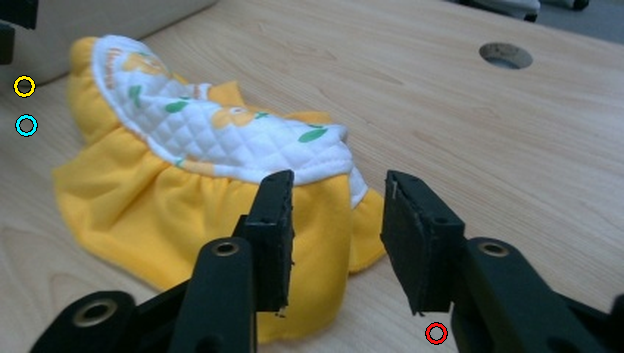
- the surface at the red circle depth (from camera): 158mm
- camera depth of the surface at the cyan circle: 259mm
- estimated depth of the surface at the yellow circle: 290mm
